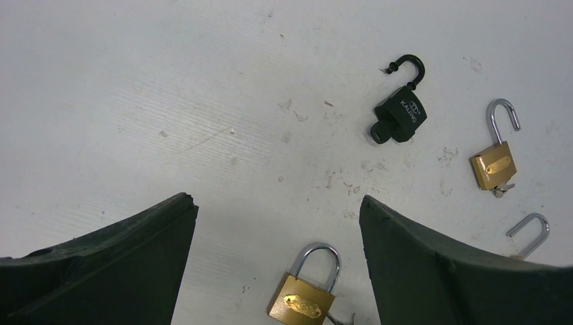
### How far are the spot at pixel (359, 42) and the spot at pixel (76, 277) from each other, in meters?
0.387

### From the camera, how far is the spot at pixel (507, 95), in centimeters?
44.3

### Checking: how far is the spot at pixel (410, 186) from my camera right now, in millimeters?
392

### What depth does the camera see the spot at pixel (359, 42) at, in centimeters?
37.4

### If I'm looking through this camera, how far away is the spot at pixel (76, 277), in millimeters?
66

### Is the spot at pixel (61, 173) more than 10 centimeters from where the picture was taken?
yes

